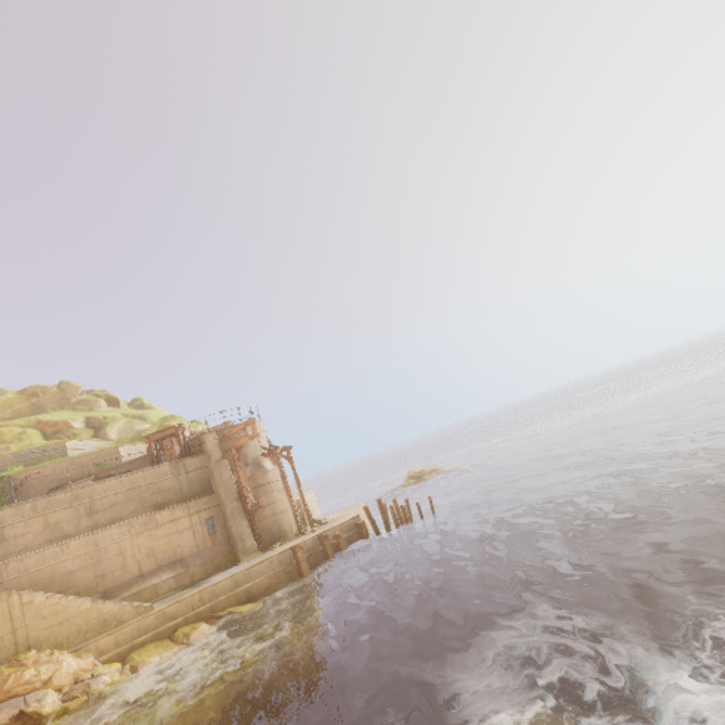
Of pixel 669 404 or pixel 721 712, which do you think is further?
pixel 669 404

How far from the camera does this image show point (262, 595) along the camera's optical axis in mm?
21985

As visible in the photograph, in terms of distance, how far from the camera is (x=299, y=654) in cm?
1492

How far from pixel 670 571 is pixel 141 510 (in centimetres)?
2111

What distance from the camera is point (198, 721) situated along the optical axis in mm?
12420

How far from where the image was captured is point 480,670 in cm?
1144

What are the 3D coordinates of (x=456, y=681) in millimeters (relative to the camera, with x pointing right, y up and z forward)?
(2121, -7332, 11341)

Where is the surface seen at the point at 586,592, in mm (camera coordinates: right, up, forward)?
(6094, -6323, 13690)

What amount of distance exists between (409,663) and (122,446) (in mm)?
22942

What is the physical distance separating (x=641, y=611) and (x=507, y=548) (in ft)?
28.2

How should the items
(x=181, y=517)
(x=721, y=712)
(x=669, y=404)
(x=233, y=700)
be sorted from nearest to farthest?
1. (x=721, y=712)
2. (x=233, y=700)
3. (x=181, y=517)
4. (x=669, y=404)

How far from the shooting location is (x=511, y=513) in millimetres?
26105

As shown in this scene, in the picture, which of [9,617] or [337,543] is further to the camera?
[337,543]

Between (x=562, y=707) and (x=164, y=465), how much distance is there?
20.4m

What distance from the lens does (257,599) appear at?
21.8 meters

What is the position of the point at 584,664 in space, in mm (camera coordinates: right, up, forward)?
(4544, -6253, 10334)

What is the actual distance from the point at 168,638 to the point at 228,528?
20.3ft

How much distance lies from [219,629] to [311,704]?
9.50 m

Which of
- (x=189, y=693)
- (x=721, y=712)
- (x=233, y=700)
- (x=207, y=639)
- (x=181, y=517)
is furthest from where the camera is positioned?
(x=181, y=517)

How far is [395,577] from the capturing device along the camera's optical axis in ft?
70.8

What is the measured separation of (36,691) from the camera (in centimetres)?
1547

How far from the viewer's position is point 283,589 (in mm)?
22724

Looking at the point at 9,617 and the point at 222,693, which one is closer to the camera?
the point at 222,693
